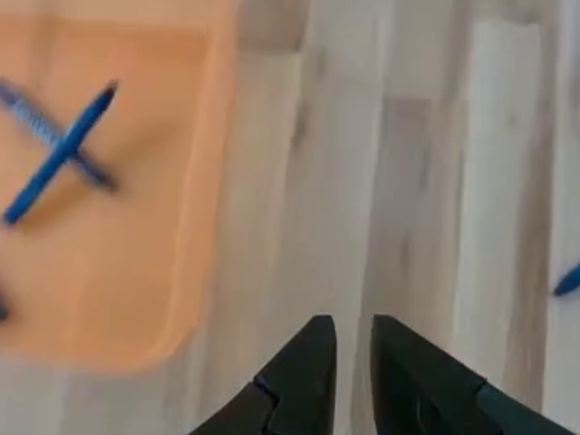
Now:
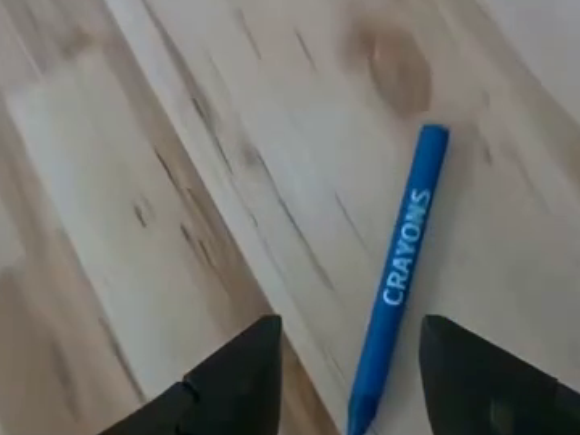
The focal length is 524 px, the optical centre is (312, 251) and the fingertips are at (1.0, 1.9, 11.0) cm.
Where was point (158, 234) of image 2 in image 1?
[516, 137]
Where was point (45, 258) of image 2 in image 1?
[449, 111]
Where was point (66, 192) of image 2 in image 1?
[480, 84]
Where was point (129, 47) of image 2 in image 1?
[557, 39]
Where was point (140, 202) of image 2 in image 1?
[517, 116]
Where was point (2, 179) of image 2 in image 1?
[450, 54]
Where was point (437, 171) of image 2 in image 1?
out of view
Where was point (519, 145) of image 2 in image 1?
out of view
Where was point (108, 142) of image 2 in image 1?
[517, 76]
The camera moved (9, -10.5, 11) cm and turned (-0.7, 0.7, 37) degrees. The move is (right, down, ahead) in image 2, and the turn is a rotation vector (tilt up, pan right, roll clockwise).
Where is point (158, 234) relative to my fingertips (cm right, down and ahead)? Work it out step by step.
In image 1: (516, 137)
Lens distortion: small
With the camera's turn undone = (516, 137) rotated by (0.7, -0.7, -37) degrees = (398, 33)
Parallax in x = 398 - 158 = 240 px
Pixels from centre = 398 - 312 = 86 px
Depth = (focal length × move right - pixels from centre × move ahead) / parallax = (524 × 9 - 86 × 11) / 240 = (4716 - 946) / 240 = 3770 / 240 = 15.7 cm
Right of the camera = (x - centre x) × depth / focal length = (158 - 312) × 15.7 / 524 = -4.6 cm
Down from the camera = (y - centre y) × depth / focal length = (234 - 251) × 15.7 / 524 = -0.5 cm
From the fingertips = (right, down, depth) - fingertips = (-4.6, -0.5, 15.7) - (1.0, 1.9, 11.0) = (-5.6, -2.4, 4.7) cm
Would closing now pinch that exact spot? no
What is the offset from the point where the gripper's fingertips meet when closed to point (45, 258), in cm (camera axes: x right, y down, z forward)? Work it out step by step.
In image 1: (449, 111)
Lens distortion: small
With the camera's turn undone = (449, 111) rotated by (0.7, -0.7, -37) degrees = (329, 52)
Parallax in x = 329 - 45 = 284 px
Pixels from centre = 329 - 312 = 17 px
Depth = (focal length × move right - pixels from centre × move ahead) / parallax = (524 × 9 - 17 × 11) / 284 = (4716 - 187) / 284 = 4529 / 284 = 15.9 cm
Right of the camera = (x - centre x) × depth / focal length = (45 - 312) × 15.9 / 524 = -8.1 cm
Down from the camera = (y - centre y) × depth / focal length = (258 - 251) × 15.9 / 524 = 0.2 cm
From the fingertips = (right, down, depth) - fingertips = (-8.1, 0.2, 15.9) - (1.0, 1.9, 11.0) = (-9.1, -1.7, 4.9) cm
Would closing now pinch that exact spot? no
